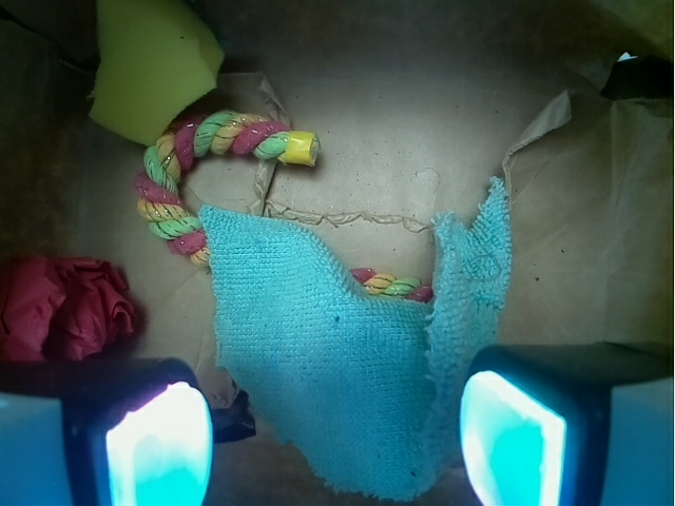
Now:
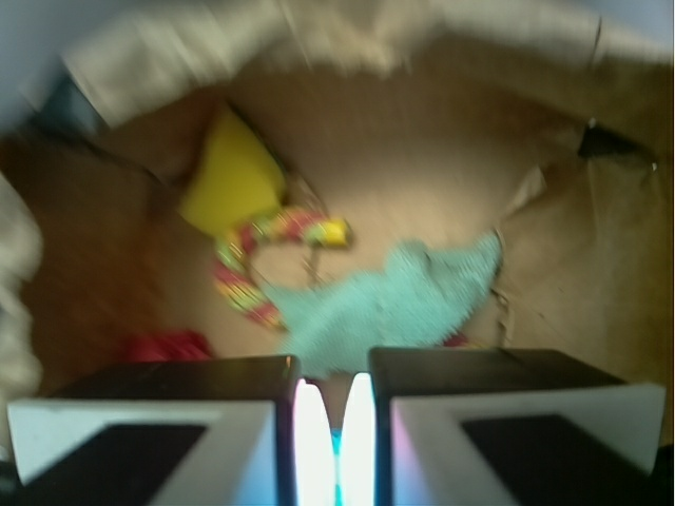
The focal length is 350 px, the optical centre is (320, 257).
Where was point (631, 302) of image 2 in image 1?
[640, 272]
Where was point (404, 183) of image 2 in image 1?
[393, 101]
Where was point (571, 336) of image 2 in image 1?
[567, 307]
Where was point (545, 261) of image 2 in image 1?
[550, 215]
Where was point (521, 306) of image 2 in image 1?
[516, 265]
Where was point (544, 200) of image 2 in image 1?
[561, 140]
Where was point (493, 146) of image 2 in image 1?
[505, 68]
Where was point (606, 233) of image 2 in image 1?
[624, 189]
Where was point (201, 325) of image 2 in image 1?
[117, 256]
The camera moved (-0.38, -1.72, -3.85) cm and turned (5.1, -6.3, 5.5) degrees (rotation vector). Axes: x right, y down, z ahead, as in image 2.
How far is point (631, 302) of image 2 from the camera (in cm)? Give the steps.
Same point in image 1: (640, 272)
Lens distortion: too large to triangulate
Estimated depth ≈ 15.3 cm
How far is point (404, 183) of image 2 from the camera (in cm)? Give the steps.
Same point in image 1: (393, 101)
Lens distortion: small
With the camera's turn undone = (393, 101) rotated by (-5.1, 6.3, -5.5) degrees = (417, 125)
Disparity in y = 125 − 183 = -58 px
Pixels from centre = 125 − 257 = -132 px
Depth = (focal length × move down − pixels from centre × move ahead) ÷ disparity = (350 × (-1.72) − (-132) × (-3.85)) ÷ (-58) = (-602 − 508.2) ÷ (-58) = -1110.2 ÷ (-58) = 19.1 cm
